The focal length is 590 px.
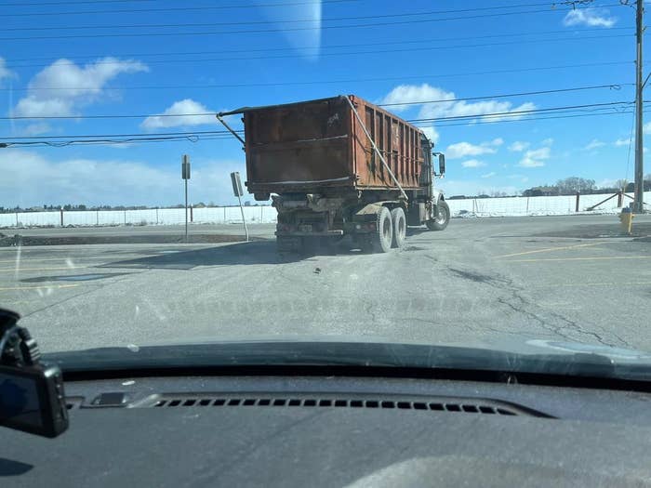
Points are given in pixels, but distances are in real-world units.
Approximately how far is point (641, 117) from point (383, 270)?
2882cm

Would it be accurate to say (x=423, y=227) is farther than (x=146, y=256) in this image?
Yes

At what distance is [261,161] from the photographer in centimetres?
1366

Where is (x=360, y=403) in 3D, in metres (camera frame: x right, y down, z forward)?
(0.16, 0.74, 2.73)

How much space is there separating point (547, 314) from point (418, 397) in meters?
4.61

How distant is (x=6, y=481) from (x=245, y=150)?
39.7ft

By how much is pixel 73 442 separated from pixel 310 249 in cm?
1265

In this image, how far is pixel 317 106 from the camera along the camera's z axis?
508 inches

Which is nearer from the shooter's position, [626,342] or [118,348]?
[118,348]

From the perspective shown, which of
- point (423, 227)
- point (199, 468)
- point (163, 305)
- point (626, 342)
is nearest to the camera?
point (199, 468)

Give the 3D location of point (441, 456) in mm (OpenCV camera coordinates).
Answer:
(428, 787, 2168)

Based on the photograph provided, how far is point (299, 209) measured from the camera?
13.7 meters

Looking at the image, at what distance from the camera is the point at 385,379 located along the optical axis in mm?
3102

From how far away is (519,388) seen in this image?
9.70 ft

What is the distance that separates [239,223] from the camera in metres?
41.7

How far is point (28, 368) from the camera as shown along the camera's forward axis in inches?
58.4

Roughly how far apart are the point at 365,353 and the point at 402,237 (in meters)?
13.4

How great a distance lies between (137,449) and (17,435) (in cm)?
55

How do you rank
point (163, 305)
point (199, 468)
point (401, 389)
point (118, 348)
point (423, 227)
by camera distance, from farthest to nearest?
point (423, 227) → point (163, 305) → point (118, 348) → point (401, 389) → point (199, 468)

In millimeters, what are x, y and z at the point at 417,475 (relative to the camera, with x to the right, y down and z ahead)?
(322, 814, 2064)

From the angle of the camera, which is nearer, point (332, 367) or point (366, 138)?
point (332, 367)

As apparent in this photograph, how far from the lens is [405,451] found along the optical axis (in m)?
2.21

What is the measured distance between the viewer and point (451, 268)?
11195 millimetres
